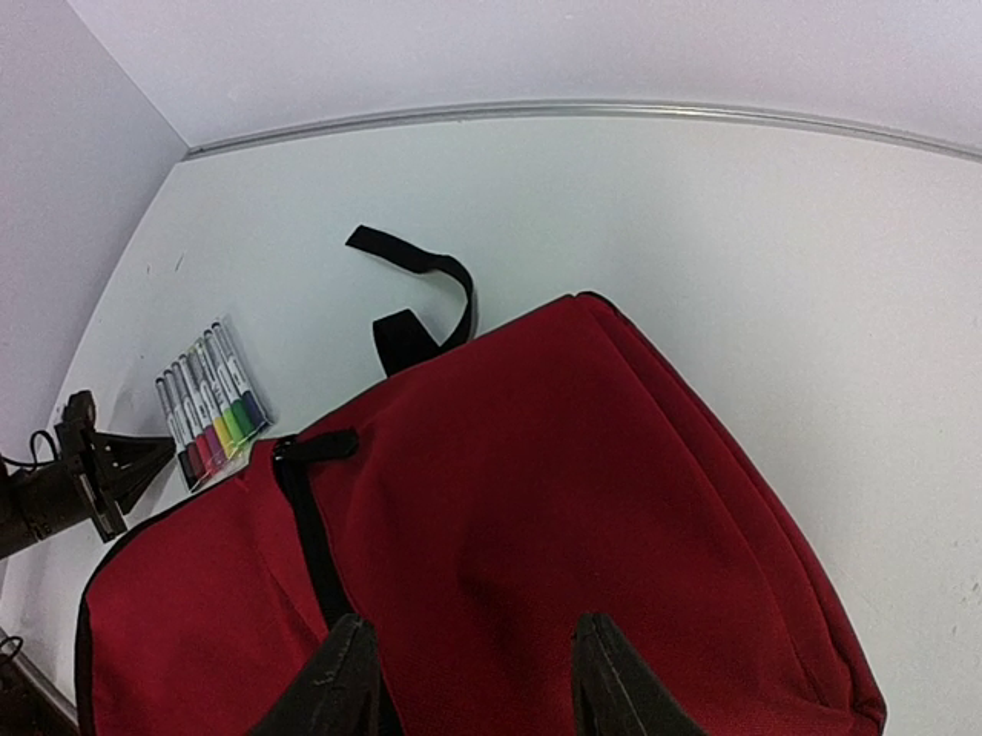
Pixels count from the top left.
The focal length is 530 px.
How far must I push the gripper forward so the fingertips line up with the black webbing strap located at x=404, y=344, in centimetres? Approximately 28.6 cm.
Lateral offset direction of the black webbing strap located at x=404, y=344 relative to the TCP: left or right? Left, I think.
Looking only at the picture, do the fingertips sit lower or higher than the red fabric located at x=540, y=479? The fingertips are lower in the picture.
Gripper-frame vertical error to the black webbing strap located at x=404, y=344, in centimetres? Move 6.5 cm down.
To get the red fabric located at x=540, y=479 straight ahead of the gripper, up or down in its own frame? It's down.
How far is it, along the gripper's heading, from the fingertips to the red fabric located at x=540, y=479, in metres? Looks like 0.106 m.
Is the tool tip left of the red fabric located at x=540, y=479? yes
